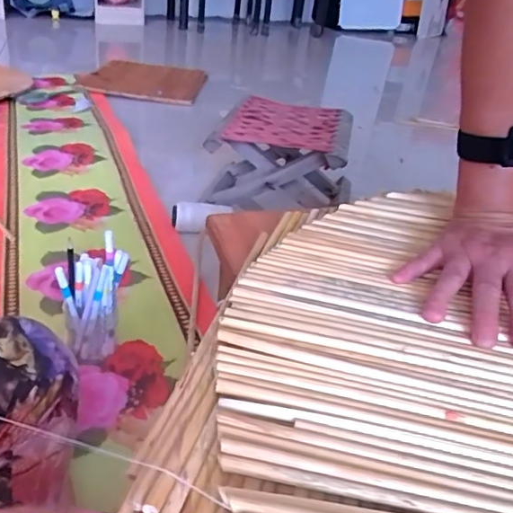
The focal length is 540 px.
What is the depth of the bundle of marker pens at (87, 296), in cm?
64.8
